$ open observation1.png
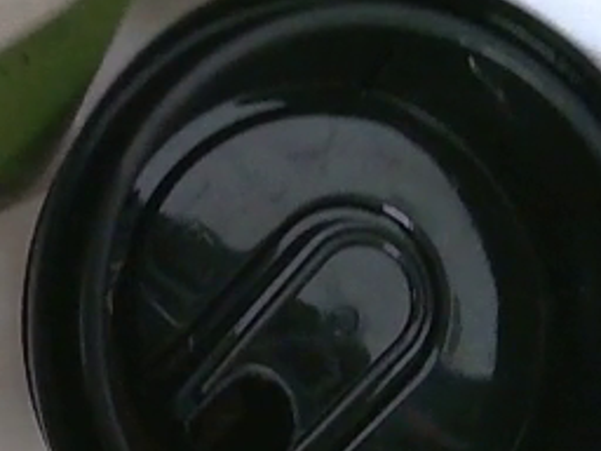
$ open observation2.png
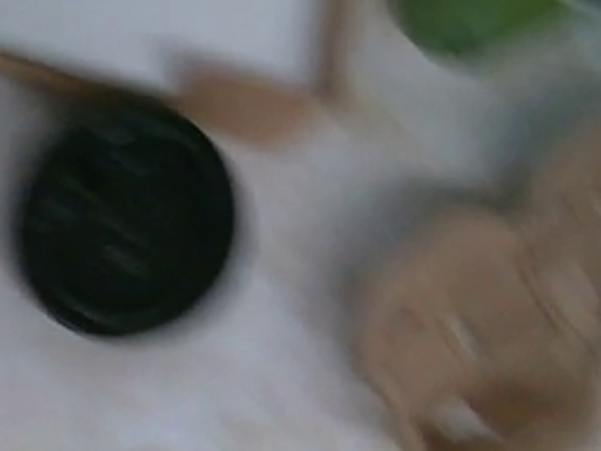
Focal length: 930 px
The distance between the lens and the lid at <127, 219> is 0.354 meters.
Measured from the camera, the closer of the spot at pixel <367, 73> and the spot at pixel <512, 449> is the spot at pixel <512, 449>.
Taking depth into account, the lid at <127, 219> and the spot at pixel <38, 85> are 0.069 meters apart.
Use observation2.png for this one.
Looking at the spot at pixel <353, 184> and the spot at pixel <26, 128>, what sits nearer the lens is the spot at pixel <26, 128>.
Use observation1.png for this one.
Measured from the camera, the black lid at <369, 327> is 0.133 meters away.
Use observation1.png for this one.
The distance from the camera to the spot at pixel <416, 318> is 0.136 meters.
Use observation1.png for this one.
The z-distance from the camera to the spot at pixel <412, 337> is 0.136 meters.
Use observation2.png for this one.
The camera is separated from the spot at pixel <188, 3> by 0.380 meters.
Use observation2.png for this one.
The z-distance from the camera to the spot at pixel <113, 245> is 0.349 meters.
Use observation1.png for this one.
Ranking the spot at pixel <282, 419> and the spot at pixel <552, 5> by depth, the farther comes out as the spot at pixel <552, 5>.
